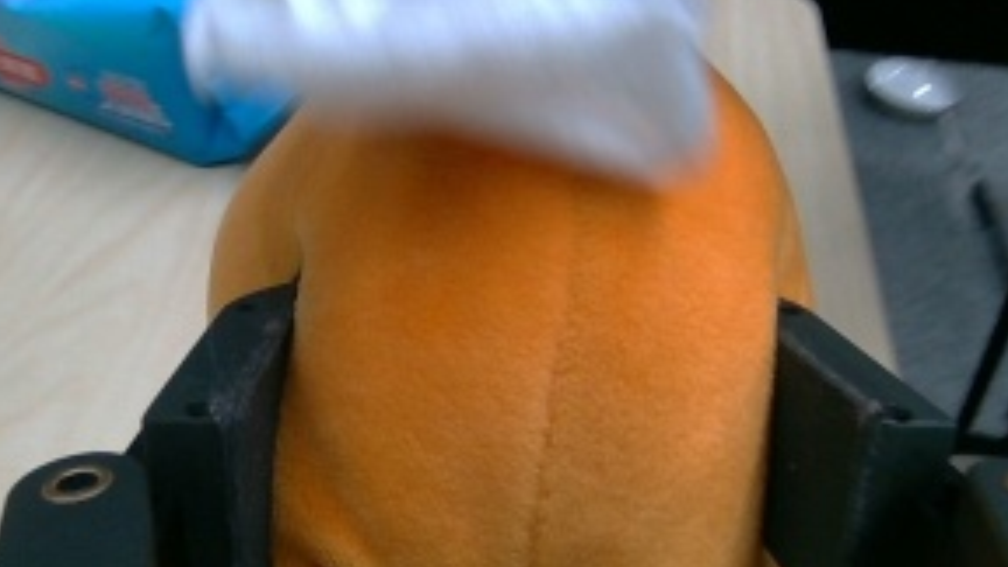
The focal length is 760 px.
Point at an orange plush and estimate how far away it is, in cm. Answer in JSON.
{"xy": [526, 565], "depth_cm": 7.2}
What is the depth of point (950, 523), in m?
0.069
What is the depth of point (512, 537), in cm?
7.2
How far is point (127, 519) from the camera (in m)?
0.061
